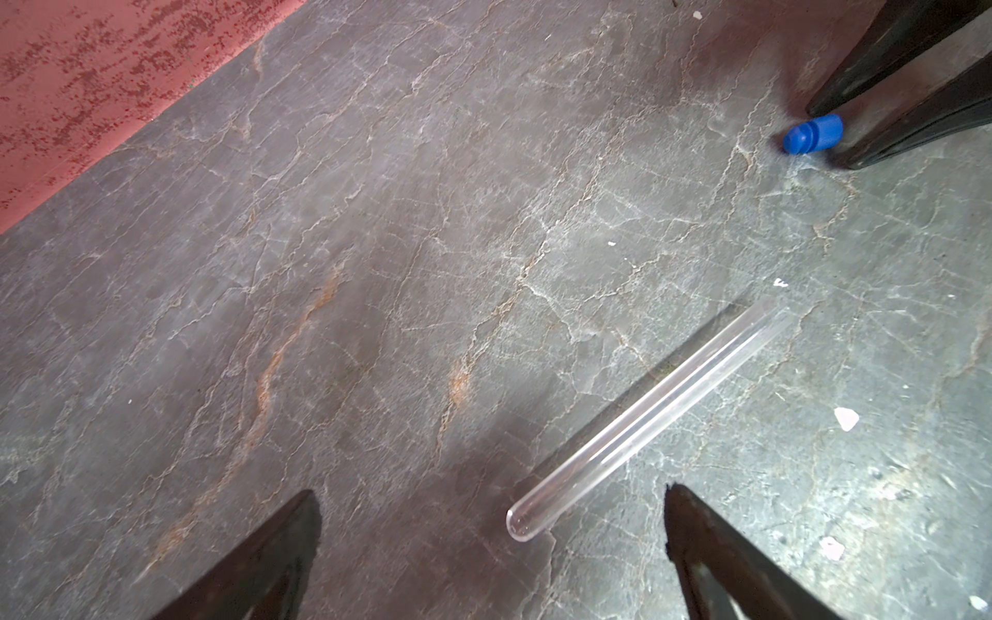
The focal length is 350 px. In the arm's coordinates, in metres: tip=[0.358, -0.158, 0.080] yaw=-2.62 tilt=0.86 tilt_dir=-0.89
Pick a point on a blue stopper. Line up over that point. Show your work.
Blue stopper: at (818, 134)
Spot straight below the gripper: (522, 485)
Offset right in the image ≈ 0.158 m
Offset up in the image ≈ 0.154 m
Image right, in the arm's axes = (cos(yaw), sin(yaw)) = (cos(-2.62), sin(-2.62)) = (-0.867, -0.498)
Image up, in the arm's axes = (-sin(yaw), cos(yaw)) = (0.498, -0.867)
Move = offset right * image right + offset up * image up = 0.158 * (-0.867, -0.498) + 0.154 * (0.498, -0.867) = (-0.060, -0.212) m
Goal = tip + move = (0.358, -0.158) + (-0.060, -0.212) = (0.298, -0.370) m
Distance to move = sqrt((-0.060)^2 + (-0.212)^2) = 0.220 m
Already lined up (within 0.02 m)? 0.220 >= 0.02, so no
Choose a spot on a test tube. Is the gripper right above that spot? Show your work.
Test tube: at (762, 321)
Spot straight below the gripper: (522, 485)
Offset right in the image ≈ 0.113 m
Offset up in the image ≈ 0.066 m
Image right, in the arm's axes = (cos(yaw), sin(yaw)) = (cos(-2.62), sin(-2.62)) = (-0.867, -0.498)
Image up, in the arm's axes = (-sin(yaw), cos(yaw)) = (0.498, -0.867)
Move = offset right * image right + offset up * image up = 0.113 * (-0.867, -0.498) + 0.066 * (0.498, -0.867) = (-0.065, -0.113) m
Goal = tip + move = (0.358, -0.158) + (-0.065, -0.113) = (0.293, -0.271) m
Distance to move = sqrt((-0.065)^2 + (-0.113)^2) = 0.130 m
Lined up (within 0.02 m)? 0.130 >= 0.02, so no
